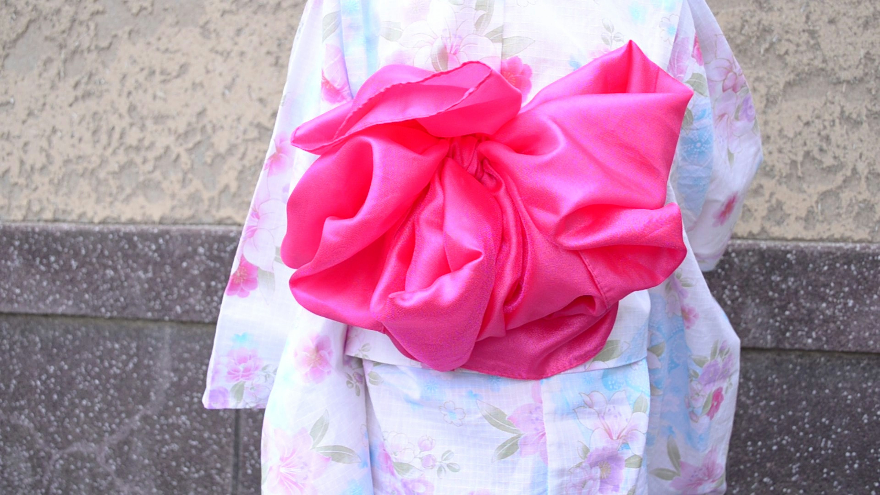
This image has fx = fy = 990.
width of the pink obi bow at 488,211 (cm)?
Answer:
Best guess: 31.0 centimetres.
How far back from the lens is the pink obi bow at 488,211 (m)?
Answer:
I'd say 0.789 metres.
